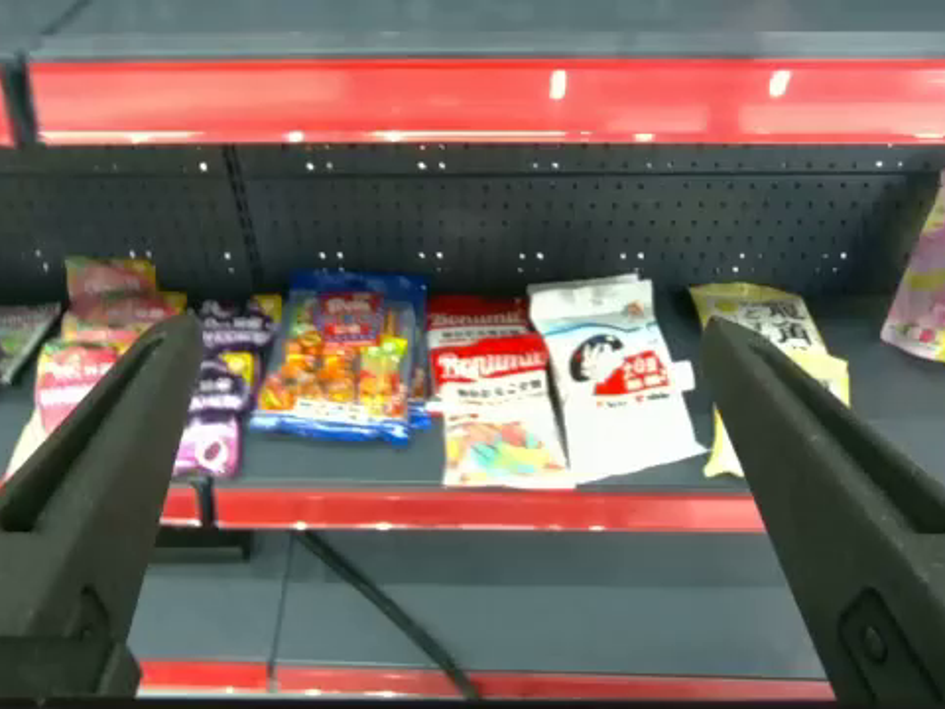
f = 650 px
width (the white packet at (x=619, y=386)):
124mm
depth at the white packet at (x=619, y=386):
652mm
